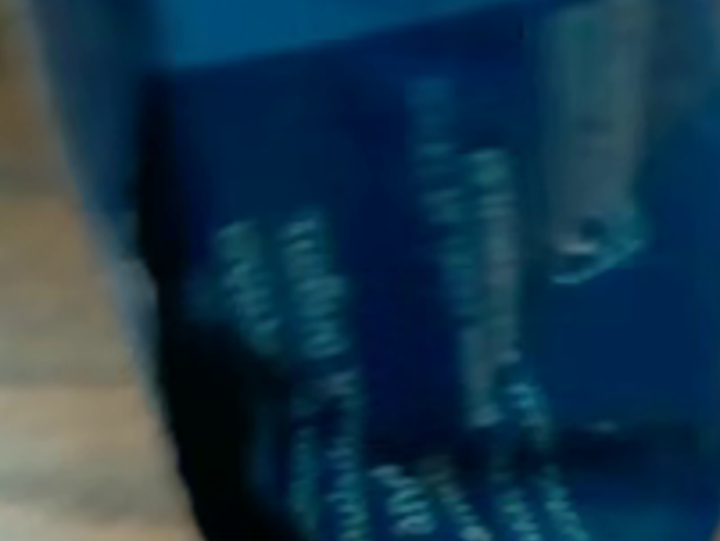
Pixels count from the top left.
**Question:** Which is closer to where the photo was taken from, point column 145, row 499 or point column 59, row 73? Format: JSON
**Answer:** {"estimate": "point column 59, row 73"}

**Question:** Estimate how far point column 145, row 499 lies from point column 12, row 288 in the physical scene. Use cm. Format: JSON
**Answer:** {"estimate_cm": 4}

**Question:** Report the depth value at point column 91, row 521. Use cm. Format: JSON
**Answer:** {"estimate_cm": 16}

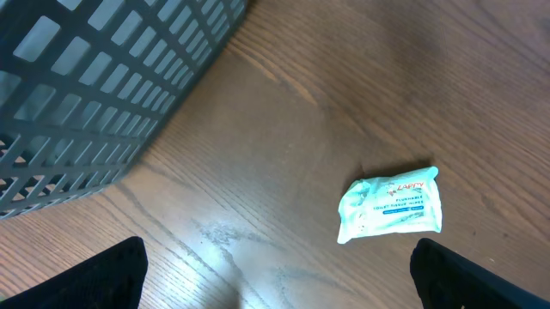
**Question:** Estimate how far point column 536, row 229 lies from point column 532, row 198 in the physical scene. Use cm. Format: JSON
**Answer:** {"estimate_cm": 4}

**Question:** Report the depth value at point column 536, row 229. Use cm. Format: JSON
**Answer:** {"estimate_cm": 35}

